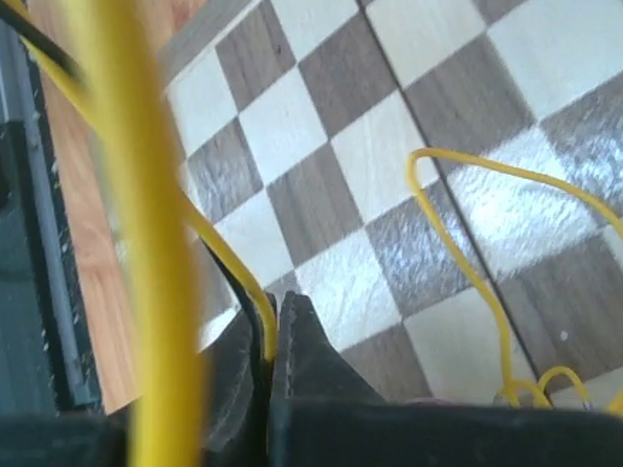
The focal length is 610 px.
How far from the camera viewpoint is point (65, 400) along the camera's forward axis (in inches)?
12.70

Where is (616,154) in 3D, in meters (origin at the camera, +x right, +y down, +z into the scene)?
(0.072, -0.019, 0.144)

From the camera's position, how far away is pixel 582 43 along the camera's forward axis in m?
0.151

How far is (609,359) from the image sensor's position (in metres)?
0.142

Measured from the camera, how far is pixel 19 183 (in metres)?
0.358

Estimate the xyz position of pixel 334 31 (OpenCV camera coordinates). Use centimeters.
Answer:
(0.7, -6.5, 19.6)

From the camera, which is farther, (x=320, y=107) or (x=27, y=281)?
(x=27, y=281)

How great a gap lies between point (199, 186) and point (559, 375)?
0.461 ft

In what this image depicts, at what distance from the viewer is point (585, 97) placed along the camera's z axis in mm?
149

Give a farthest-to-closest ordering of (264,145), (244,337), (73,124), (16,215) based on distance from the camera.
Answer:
1. (16,215)
2. (73,124)
3. (264,145)
4. (244,337)

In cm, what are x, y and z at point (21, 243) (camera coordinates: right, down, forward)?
(-16.8, 0.6, 34.8)

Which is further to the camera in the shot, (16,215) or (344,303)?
(16,215)

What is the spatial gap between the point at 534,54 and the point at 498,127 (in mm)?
20

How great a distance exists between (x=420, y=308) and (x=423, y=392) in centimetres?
2.3

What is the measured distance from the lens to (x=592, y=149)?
148 mm

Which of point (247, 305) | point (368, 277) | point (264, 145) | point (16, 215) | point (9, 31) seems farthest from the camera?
point (9, 31)

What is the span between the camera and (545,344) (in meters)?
0.151

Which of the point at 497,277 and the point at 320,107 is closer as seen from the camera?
the point at 497,277

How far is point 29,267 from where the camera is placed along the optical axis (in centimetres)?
34.3

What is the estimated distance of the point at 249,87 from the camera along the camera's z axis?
0.712 ft

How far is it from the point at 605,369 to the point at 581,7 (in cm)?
8.8

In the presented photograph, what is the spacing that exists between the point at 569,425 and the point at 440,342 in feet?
0.451
